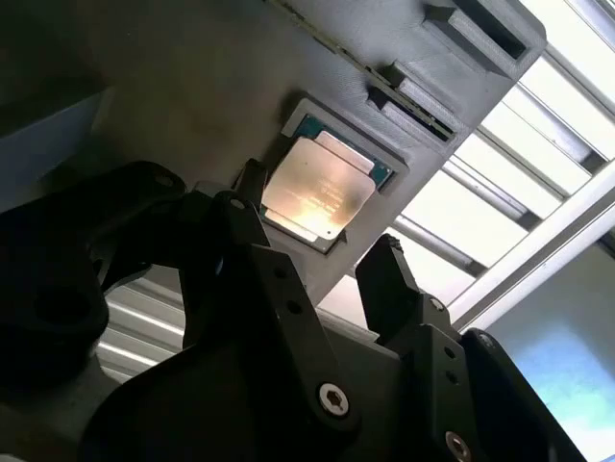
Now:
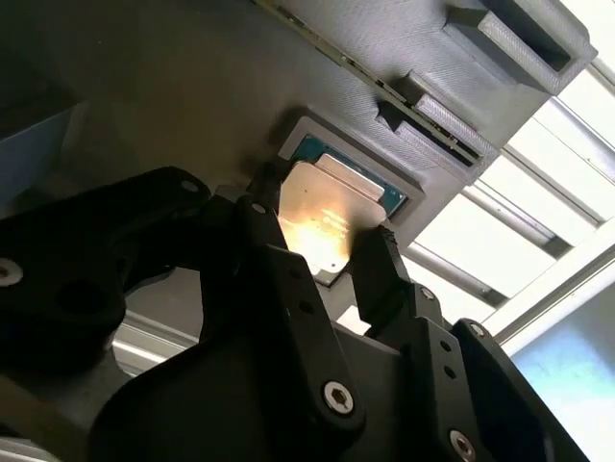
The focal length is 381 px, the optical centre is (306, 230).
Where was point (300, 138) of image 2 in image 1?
[300, 117]
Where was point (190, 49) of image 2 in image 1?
[206, 40]
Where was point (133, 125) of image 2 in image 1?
[154, 107]
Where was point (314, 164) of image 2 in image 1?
[314, 140]
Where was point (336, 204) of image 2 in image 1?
[332, 176]
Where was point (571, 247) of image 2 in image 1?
[541, 220]
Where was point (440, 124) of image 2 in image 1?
[420, 104]
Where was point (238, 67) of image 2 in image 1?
[247, 56]
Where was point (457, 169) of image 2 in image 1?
[435, 144]
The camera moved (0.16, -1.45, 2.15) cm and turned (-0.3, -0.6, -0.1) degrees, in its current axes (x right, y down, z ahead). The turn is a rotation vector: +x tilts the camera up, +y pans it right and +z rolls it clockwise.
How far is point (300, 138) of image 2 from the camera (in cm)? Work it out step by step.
Same point in image 1: (300, 117)
Lens distortion: small
With the camera's turn undone = (300, 117) rotated by (0.3, 0.6, 0.1) degrees = (304, 115)
Shift in y = 115 - 138 = -23 px
Pixels from centre = 115 - 230 = -115 px
Depth = (focal length * move down - pixels from centre * move ahead) / shift = (381 * (-1.45) - (-115) * 2.15) / (-23) = (-552.45 - (-247.25)) / (-23) = -305.2 / (-23) = 13.3 cm
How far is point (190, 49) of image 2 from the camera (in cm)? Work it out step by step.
Same point in image 1: (206, 40)
Lens distortion: small
With the camera's turn undone = (206, 40) rotated by (0.3, 0.6, 0.1) degrees = (210, 38)
Shift in x = 210 - 190 = 20 px
Pixels from centre = 210 - 306 = -96 px
Depth = (focal length * move right - pixels from centre * move ahead) / shift = (381 * 0.16 - (-96) * 2.15) / 20 = (60.96 - (-206.4)) / 20 = 267.36 / 20 = 13.4 cm
